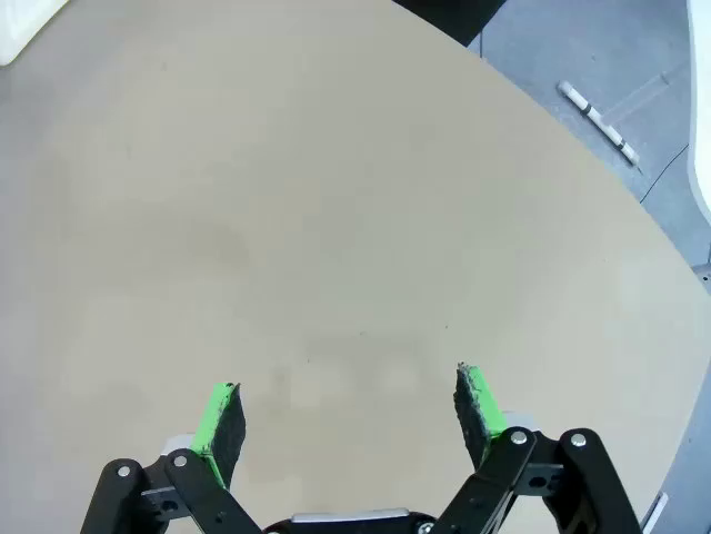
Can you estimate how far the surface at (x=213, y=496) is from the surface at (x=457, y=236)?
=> ~9.9 inches
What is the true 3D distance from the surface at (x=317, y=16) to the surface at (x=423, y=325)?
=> ~11.1 inches
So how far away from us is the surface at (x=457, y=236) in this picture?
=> ~11.5 inches
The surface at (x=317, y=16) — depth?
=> ~11.9 inches
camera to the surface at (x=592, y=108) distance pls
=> ~45.0 inches
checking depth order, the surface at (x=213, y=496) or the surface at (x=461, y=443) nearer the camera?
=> the surface at (x=213, y=496)
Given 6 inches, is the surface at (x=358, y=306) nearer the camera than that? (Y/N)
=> N
